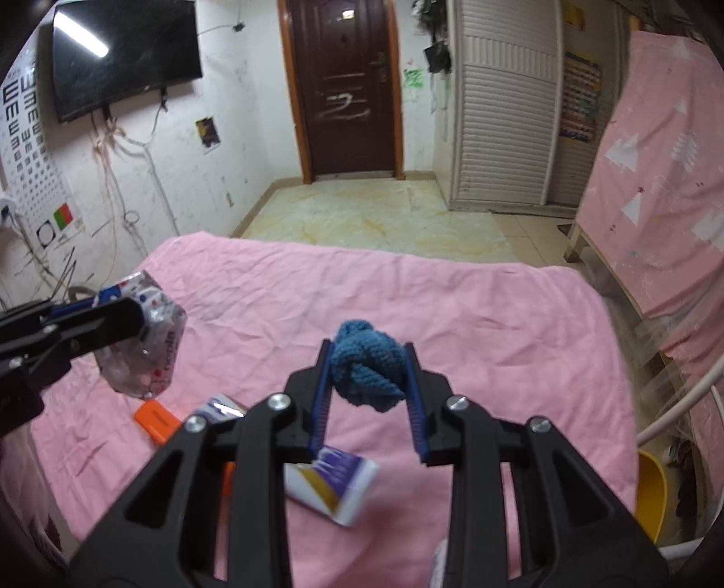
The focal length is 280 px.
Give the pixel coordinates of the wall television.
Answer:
(122, 54)

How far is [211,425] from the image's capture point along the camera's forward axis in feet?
0.213

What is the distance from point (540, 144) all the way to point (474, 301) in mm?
1874

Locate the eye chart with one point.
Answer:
[27, 136]

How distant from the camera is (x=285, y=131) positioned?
81.03 inches

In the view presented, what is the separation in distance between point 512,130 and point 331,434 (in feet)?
6.253

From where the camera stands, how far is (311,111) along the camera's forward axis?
77.84 inches

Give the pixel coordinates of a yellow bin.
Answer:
[652,493]

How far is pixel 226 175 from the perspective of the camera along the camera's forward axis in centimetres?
159.5

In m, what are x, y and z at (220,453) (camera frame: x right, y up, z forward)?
(-0.043, -0.049, 0.062)

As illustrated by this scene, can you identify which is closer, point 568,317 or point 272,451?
point 272,451

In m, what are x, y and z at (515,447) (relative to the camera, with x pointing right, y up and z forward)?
(0.042, -0.046, 0.062)

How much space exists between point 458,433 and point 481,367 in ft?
0.398

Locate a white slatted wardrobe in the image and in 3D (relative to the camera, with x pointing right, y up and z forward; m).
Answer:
(502,118), at (0.848, 1.041, 1.357)

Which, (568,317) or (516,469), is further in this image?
(568,317)

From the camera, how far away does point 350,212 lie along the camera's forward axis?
1.918 metres

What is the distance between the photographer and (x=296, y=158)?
2245mm

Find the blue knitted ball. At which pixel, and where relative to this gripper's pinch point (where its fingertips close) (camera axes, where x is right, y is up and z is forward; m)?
(367, 378), offset (-0.001, 0.004, -0.035)

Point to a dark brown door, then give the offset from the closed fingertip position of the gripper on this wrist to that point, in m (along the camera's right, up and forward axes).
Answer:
(349, 86), offset (-0.143, 1.633, 1.696)

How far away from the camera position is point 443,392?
0.292ft

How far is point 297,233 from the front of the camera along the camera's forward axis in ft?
5.826

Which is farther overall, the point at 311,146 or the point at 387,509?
the point at 311,146

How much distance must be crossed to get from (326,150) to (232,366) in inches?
93.98
